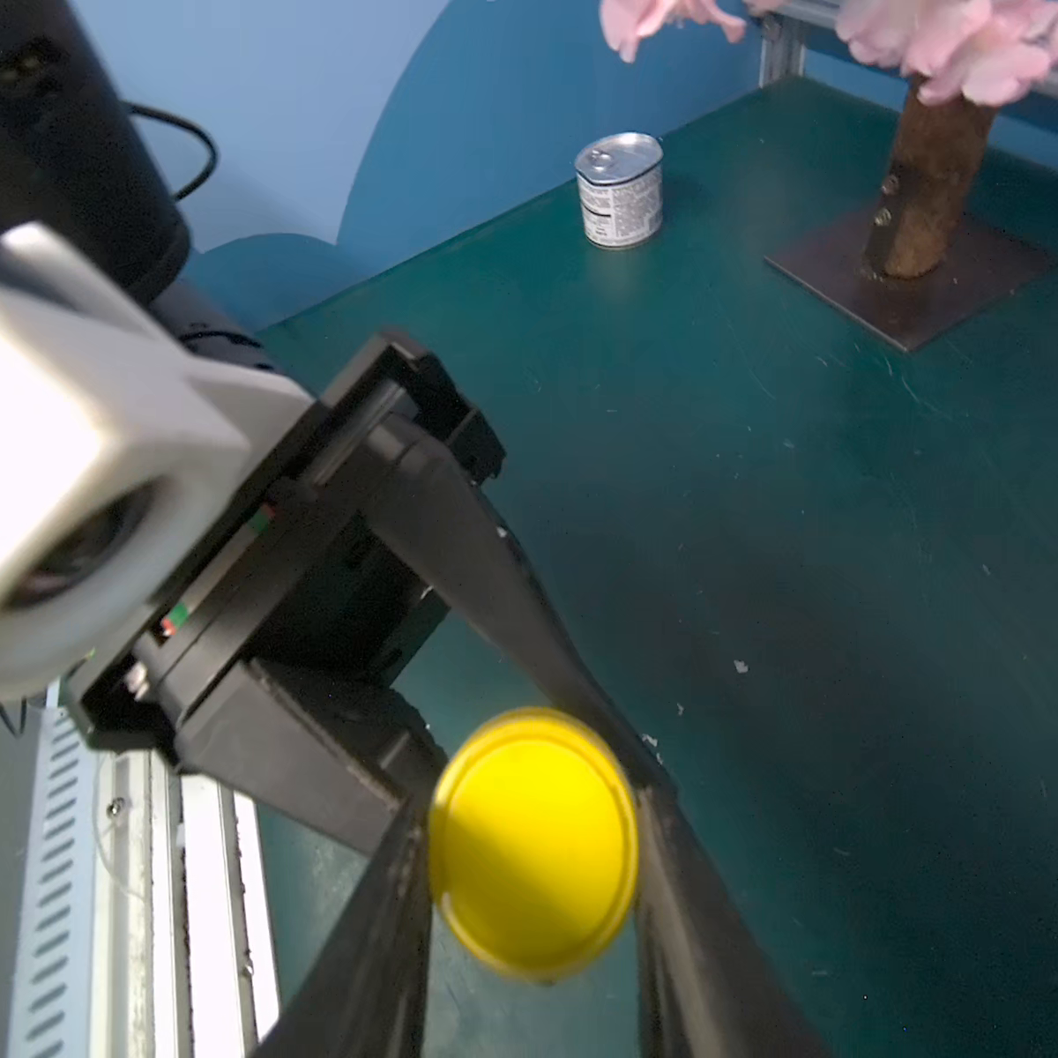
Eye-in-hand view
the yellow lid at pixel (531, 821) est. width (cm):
2.9
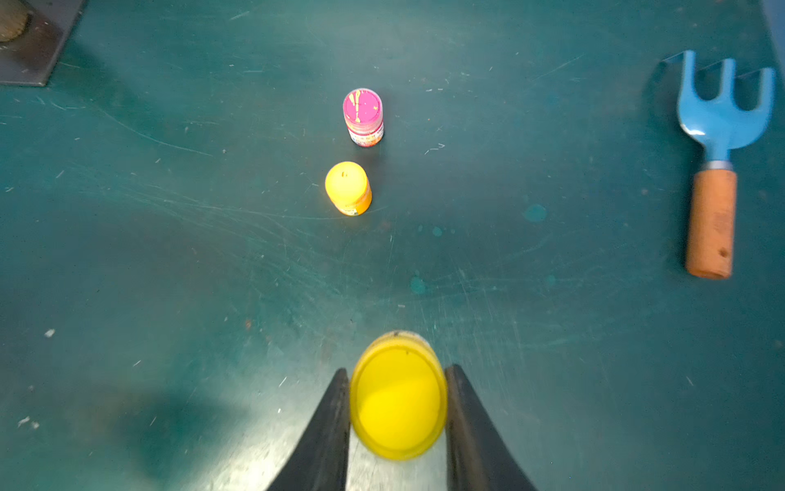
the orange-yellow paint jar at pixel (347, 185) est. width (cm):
3.4
